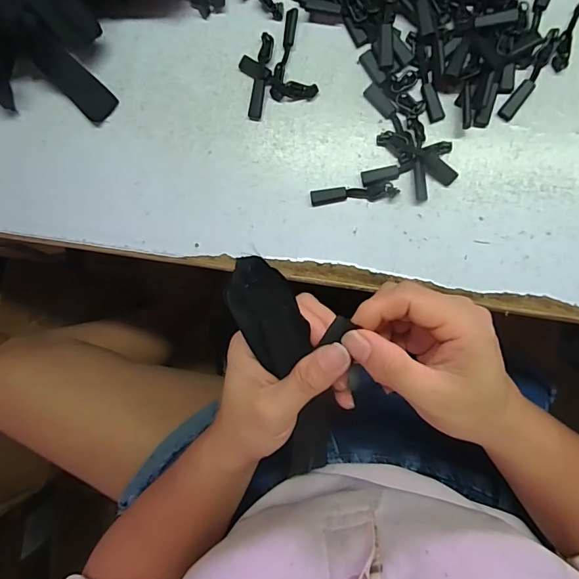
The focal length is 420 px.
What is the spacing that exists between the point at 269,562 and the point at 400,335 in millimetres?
151

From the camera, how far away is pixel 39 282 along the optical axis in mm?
590

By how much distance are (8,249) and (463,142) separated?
545mm

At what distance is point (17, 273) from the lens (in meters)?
0.558

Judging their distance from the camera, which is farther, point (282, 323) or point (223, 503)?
point (223, 503)

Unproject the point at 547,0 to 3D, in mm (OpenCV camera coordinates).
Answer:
(157, -176, 257)

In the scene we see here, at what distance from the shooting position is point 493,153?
26.6 centimetres

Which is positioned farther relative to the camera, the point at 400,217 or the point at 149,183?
the point at 149,183

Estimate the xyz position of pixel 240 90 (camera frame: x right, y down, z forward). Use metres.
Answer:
(-0.034, -0.138, 0.293)

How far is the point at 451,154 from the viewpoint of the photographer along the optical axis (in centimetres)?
27.0

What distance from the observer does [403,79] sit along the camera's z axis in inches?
10.67

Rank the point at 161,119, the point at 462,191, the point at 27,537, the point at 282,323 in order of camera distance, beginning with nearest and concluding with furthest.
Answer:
the point at 282,323 → the point at 462,191 → the point at 161,119 → the point at 27,537

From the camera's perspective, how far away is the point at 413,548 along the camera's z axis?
23.1 cm

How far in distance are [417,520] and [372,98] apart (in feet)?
0.858

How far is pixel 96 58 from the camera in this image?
307 millimetres

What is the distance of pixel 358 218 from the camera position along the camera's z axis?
11.05 inches

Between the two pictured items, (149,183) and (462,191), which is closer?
(462,191)

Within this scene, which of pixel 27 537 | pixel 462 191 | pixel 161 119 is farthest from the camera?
pixel 27 537

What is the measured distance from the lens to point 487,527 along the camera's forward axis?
247 millimetres

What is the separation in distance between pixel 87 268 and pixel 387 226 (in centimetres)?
53.3

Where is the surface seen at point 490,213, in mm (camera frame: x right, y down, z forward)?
(127, -48, 267)

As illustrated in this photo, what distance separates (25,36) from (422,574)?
39.9 cm

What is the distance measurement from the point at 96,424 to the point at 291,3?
414 millimetres
